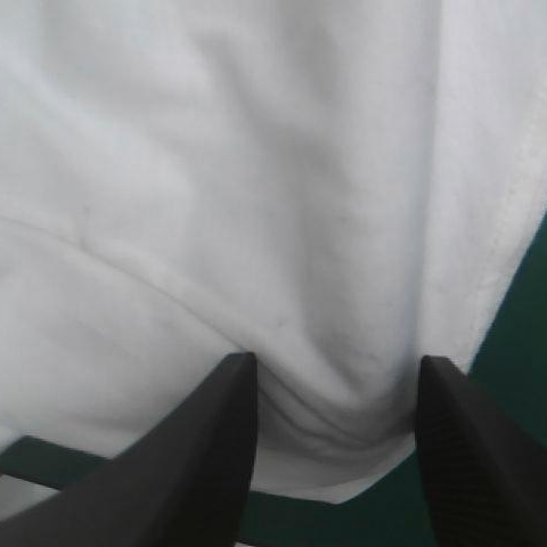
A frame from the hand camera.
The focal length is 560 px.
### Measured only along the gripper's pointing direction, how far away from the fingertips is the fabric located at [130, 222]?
About 2.3 cm.

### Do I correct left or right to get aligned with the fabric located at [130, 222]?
Left.

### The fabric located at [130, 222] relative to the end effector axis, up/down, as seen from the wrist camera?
Up by 3.2 cm.

